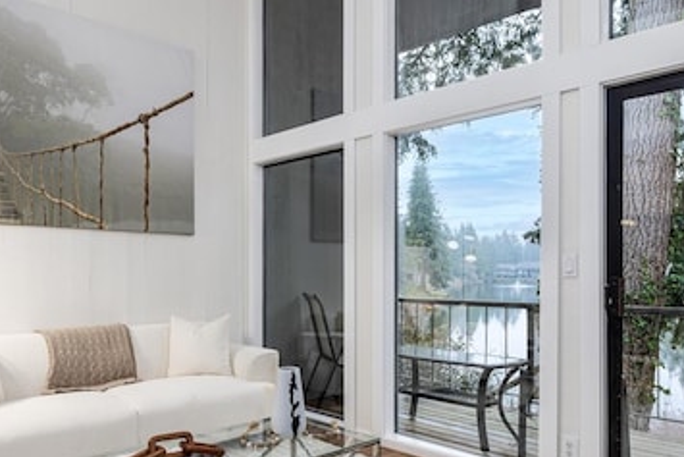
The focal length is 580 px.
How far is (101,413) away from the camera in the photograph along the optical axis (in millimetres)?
2753

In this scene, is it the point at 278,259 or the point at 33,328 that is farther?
the point at 278,259

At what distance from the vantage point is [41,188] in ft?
11.3

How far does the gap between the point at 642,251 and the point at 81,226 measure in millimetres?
3176

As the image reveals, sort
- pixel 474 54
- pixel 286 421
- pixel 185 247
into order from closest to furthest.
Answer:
pixel 286 421
pixel 474 54
pixel 185 247

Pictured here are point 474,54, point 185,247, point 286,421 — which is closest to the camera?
point 286,421

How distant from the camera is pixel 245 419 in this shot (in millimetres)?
3456

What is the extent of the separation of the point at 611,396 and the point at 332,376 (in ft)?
6.07

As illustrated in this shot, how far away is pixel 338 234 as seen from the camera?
4109 millimetres

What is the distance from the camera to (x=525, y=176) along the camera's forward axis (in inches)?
130

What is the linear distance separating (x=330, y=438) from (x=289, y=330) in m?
1.95

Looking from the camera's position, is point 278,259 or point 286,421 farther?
point 278,259

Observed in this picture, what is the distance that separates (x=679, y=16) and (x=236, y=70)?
118 inches

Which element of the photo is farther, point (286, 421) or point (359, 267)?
point (359, 267)

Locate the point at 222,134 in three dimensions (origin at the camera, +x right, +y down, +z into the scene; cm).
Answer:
(-95, -73, 454)

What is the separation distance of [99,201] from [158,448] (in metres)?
2.15

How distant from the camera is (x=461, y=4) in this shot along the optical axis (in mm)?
3632

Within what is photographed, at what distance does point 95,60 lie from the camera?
3.79 meters

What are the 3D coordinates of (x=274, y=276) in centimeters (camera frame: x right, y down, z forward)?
(-55, 39, 454)

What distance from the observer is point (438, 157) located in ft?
12.1

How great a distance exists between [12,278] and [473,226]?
2.77 metres

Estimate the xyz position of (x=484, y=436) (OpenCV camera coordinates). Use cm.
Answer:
(82, 122, 337)

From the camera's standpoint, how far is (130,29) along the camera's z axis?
4015 mm
